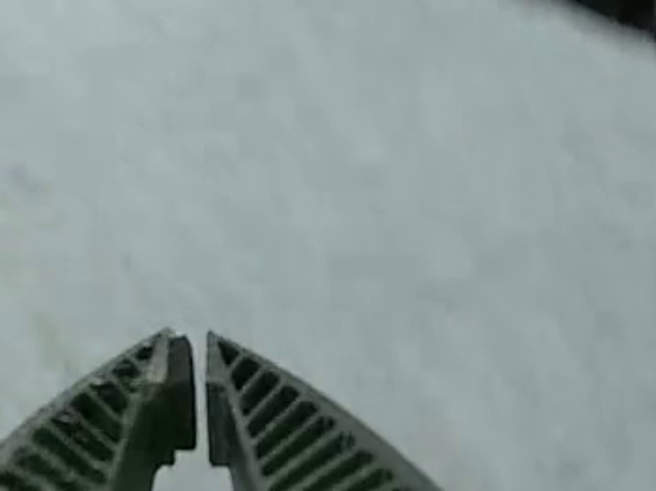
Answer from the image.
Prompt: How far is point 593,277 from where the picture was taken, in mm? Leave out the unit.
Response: 308

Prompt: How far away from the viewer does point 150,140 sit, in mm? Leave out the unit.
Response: 317

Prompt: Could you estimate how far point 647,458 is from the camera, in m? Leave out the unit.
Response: 0.266

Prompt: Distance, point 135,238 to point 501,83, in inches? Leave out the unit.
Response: 6.9

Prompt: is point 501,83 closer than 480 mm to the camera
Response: Yes

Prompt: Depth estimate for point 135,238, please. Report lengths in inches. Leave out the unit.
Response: 11.3

